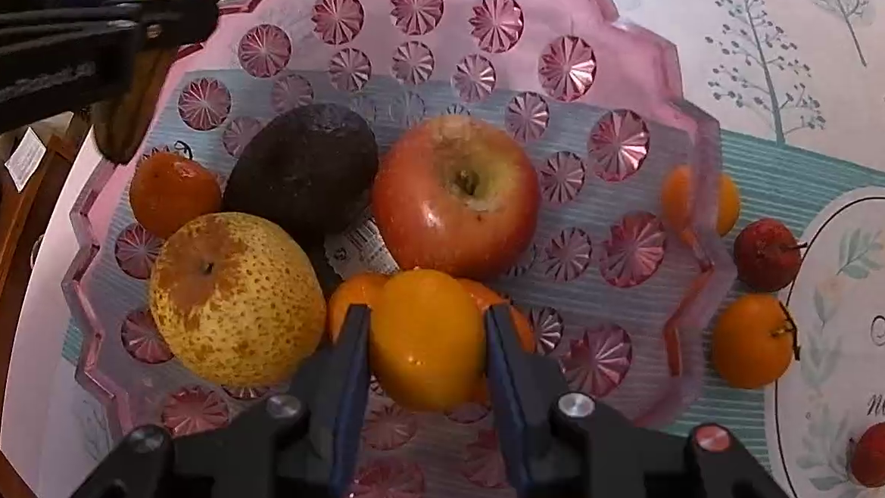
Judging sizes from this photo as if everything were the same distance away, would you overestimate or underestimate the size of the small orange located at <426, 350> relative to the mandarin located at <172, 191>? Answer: Overestimate.
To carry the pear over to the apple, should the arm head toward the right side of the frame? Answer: Yes.
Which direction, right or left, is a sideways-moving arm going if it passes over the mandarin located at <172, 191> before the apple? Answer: Right.
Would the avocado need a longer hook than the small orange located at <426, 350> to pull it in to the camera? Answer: Yes.
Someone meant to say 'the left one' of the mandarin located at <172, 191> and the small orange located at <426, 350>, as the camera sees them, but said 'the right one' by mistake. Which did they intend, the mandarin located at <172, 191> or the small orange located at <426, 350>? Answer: The mandarin.
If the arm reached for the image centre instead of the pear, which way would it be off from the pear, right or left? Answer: Right.
